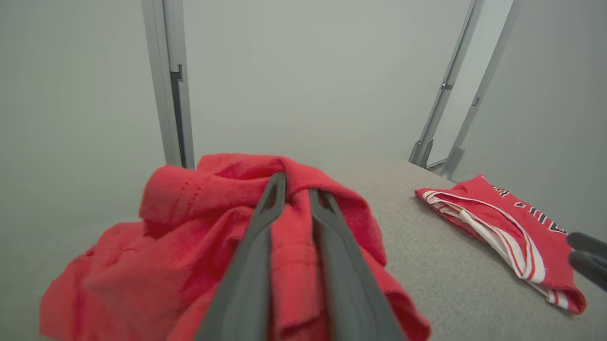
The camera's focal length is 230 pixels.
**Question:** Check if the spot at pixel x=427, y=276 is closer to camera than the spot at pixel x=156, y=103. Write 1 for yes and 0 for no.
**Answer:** 1

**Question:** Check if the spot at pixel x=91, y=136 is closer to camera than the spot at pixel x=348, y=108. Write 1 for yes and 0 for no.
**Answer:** 1

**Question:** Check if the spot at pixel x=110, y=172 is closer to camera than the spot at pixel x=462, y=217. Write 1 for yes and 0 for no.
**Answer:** 0

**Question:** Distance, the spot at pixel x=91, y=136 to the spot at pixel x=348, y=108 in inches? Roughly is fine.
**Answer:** Around 26 inches, point to point.

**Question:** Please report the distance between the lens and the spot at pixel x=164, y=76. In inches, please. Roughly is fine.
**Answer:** It's roughly 18 inches from the lens.

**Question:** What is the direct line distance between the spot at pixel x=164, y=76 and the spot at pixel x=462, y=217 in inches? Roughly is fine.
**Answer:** About 22 inches.

